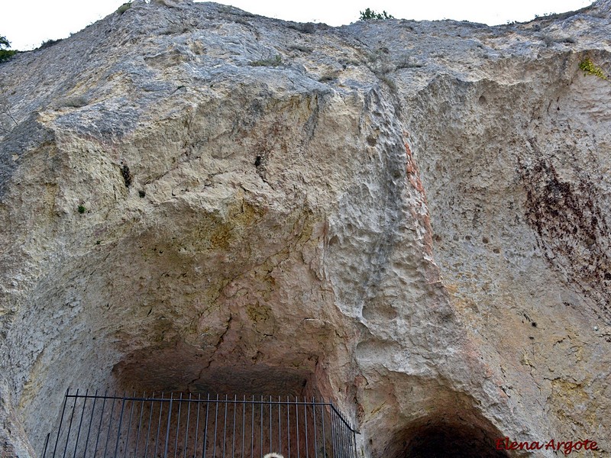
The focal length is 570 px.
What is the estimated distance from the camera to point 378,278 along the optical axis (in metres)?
5.95

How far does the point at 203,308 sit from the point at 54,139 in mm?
2183

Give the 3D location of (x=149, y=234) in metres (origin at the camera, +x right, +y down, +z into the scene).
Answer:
(-1.38, 0.05, 5.06)

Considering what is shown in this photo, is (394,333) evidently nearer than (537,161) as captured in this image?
Yes

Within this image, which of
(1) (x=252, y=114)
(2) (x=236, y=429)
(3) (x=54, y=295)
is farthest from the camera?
(2) (x=236, y=429)

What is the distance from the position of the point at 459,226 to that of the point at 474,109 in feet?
4.95

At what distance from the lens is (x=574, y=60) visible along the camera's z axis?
299 inches

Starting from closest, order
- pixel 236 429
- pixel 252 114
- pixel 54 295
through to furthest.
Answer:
pixel 54 295 → pixel 252 114 → pixel 236 429

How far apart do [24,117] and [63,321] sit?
286 centimetres

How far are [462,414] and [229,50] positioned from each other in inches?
188

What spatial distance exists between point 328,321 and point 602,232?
11.7ft

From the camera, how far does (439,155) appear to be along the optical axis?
720 cm

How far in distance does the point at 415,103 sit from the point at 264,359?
355cm

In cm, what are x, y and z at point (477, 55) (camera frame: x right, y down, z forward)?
(228, -230, 757)

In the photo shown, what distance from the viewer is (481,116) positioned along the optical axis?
23.9 ft

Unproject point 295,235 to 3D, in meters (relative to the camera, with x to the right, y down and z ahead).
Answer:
(-0.10, 0.06, 5.69)

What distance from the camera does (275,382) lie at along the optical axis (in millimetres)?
6738

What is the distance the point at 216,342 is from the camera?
19.9 feet

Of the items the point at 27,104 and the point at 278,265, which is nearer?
the point at 278,265

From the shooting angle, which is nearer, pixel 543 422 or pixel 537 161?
pixel 543 422

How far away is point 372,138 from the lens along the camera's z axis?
20.2 feet

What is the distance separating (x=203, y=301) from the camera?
5773 mm

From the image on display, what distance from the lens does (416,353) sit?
5926 mm
